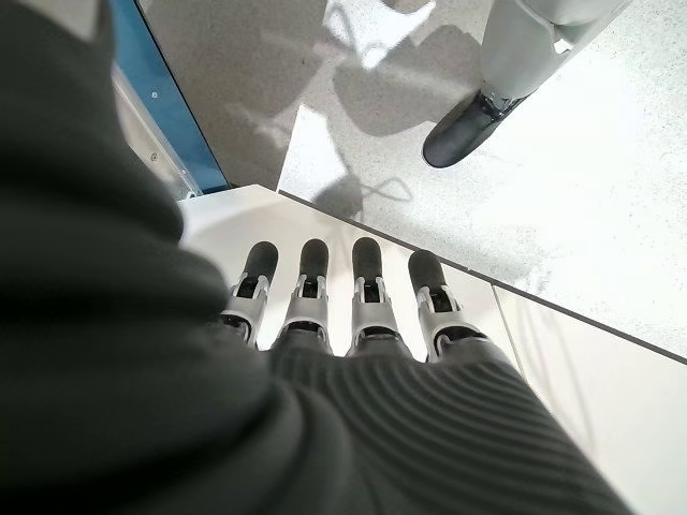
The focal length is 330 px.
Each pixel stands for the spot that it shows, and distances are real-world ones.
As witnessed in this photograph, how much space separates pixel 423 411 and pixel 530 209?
0.54 meters

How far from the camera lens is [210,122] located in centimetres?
66.0

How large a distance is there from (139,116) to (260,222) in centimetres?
17.8

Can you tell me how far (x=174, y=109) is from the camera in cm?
36.5

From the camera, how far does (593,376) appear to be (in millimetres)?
356

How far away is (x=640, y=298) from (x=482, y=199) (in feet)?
0.82

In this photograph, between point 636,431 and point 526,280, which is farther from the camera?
point 526,280

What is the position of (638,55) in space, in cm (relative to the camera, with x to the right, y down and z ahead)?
(37.8, -21.9, 41.5)

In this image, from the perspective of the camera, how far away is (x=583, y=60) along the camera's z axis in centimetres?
43.7

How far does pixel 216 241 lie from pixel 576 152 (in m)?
0.49

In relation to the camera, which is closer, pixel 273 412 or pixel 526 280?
pixel 273 412

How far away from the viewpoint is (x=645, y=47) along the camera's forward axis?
0.41m

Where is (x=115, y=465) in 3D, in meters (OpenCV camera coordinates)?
(-0.025, 0.027, 0.042)

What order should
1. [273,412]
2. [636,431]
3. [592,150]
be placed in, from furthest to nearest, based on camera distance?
[592,150]
[636,431]
[273,412]

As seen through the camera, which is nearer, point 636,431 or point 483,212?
point 636,431

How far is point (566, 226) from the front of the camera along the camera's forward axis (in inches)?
19.56

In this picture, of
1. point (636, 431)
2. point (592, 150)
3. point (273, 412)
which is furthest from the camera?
point (592, 150)

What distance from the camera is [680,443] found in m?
0.29

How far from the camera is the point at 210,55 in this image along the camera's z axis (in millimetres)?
605

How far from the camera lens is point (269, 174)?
65.6 centimetres

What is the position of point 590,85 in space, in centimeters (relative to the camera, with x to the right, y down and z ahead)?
(34.3, -19.5, 44.3)

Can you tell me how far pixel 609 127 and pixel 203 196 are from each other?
0.54m

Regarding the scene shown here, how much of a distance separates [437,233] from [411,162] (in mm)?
125
